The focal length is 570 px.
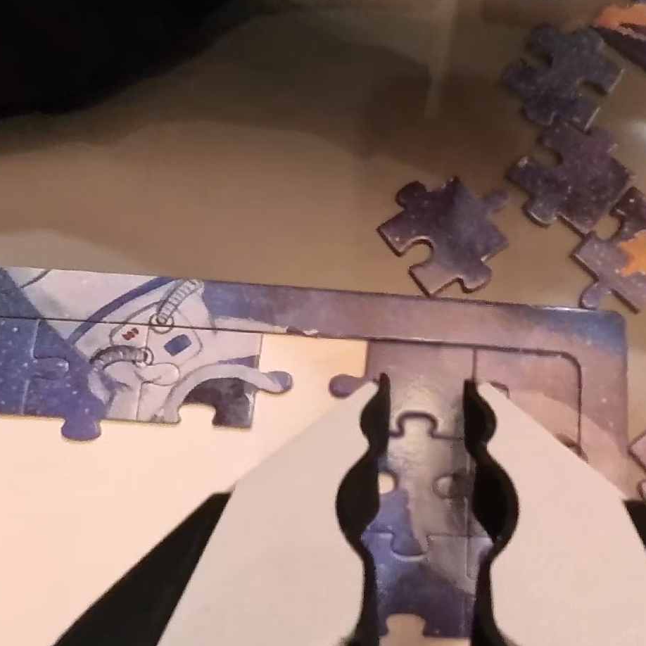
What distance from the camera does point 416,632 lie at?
0.138 metres

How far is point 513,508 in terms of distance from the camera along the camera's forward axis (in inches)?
3.31

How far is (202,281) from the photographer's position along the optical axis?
0.594ft

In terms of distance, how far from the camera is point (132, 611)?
0.074 metres

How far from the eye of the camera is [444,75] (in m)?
0.196

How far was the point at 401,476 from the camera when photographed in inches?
6.04

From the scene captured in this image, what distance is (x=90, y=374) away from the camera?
0.175 metres

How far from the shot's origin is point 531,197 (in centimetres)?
17.9
